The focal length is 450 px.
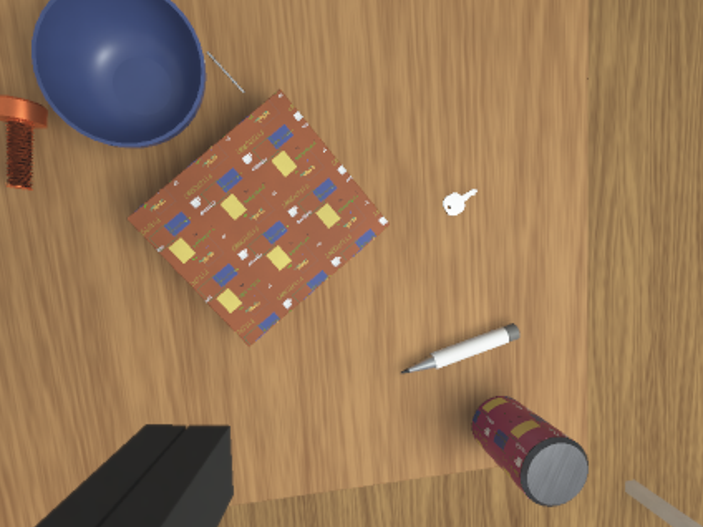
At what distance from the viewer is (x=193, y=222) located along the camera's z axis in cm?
39.7

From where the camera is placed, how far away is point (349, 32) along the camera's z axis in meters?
0.47

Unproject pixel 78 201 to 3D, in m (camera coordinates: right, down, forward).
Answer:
(-0.254, -0.056, 0.440)

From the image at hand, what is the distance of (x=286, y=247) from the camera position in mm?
407

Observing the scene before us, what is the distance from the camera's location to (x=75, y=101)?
413 mm

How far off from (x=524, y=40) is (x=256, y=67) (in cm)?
27.6

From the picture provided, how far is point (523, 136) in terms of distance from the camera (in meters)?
0.49

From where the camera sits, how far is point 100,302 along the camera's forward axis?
0.44 metres

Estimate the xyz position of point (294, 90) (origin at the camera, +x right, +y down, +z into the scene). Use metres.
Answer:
(-0.054, -0.166, 0.460)

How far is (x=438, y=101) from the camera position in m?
0.48

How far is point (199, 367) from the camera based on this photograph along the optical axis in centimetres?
45.7

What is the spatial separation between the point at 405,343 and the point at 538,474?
0.588 feet

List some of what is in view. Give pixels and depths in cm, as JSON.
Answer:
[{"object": "bowl", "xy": [118, 62], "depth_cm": 43.7}, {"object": "marker", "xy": [466, 348], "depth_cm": 47.1}, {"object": "box", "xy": [261, 219], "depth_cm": 40.4}, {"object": "bolt", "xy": [19, 135], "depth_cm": 41.1}, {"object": "key", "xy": [456, 203], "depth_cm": 47.9}, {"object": "can", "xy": [531, 451], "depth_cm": 37.5}]
